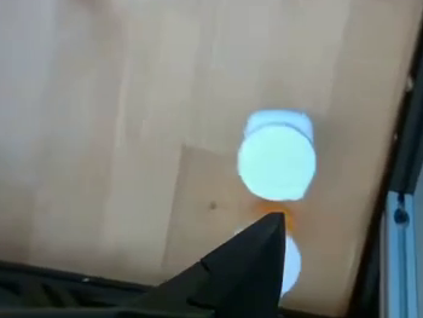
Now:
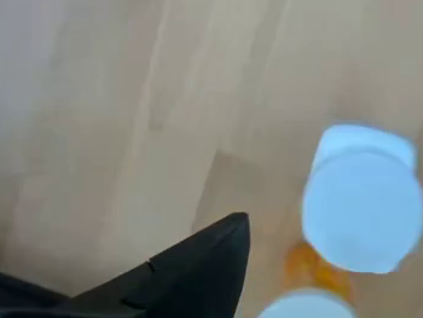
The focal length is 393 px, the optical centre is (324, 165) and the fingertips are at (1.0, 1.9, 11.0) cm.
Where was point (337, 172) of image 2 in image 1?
[256, 142]
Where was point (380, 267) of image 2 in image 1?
[294, 197]
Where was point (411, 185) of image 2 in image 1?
[304, 142]
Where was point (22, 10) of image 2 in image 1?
[15, 61]
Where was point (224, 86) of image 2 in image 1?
[178, 98]
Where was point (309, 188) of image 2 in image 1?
[241, 157]
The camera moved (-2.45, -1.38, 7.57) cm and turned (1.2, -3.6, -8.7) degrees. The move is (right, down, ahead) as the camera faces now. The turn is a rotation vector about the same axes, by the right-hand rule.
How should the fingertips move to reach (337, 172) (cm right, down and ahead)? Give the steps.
Same point in image 1: (256, 142)
Lens distortion: small
With the camera's turn undone = (256, 142) rotated by (-1.2, 3.6, 8.7) degrees = (285, 142)
Shift in x = 285 - 337 = -52 px
Pixels from centre = 285 - 324 = -39 px
Depth = (focal length × move right - pixels from centre × move ahead) / shift = (393 × (-2.45) - (-39) × 7.57) / (-52) = (-962.85 - (-295.23)) / (-52) = -667.62 / (-52) = 12.8 cm
Right of the camera = (x - centre x) × depth / focal length = (337 - 324) × 12.8 / 393 = 0.4 cm
Down from the camera = (y - centre y) × depth / focal length = (172 - 165) × 12.8 / 393 = 0.2 cm
Offset = (right, down, depth) - fingertips = (0.4, 0.2, 12.8) - (1.0, 1.9, 11.0) = (-0.6, -1.7, 1.8) cm
Is that point where the fingertips would close? no
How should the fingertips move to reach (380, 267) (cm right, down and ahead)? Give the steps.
Same point in image 1: (294, 197)
Lens distortion: small
With the camera's turn undone = (294, 197) rotated by (-1.2, 3.6, 8.7) degrees = (314, 202)
Shift in x = 314 - 380 = -66 px
Pixels from centre = 314 - 324 = -10 px
Depth = (focal length × move right - pixels from centre × move ahead) / shift = (393 × (-2.45) - (-10) × 7.57) / (-66) = (-962.85 - (-75.7)) / (-66) = -887.15 / (-66) = 13.4 cm
Right of the camera = (x - centre x) × depth / focal length = (380 - 324) × 13.4 / 393 = 1.9 cm
Down from the camera = (y - centre y) × depth / focal length = (267 - 165) × 13.4 / 393 = 3.5 cm
Offset = (right, down, depth) - fingertips = (1.9, 3.5, 13.4) - (1.0, 1.9, 11.0) = (0.9, 1.6, 2.4) cm
Is that point where the fingertips would close? no
